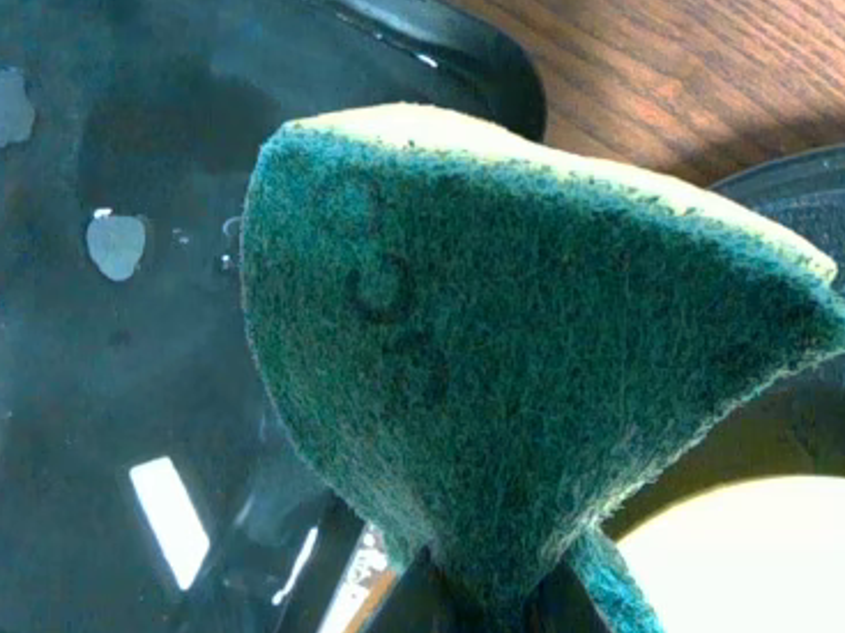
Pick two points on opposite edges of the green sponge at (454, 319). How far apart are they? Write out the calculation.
True span ~ 6.0 cm
Endpoints: (263, 150), (640, 485)
Apparent span = sqrt((640 - 263)**2 + (485 - 150)**2) = 504 px
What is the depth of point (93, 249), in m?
0.24
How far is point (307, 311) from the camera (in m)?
0.09
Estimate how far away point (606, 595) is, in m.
0.09
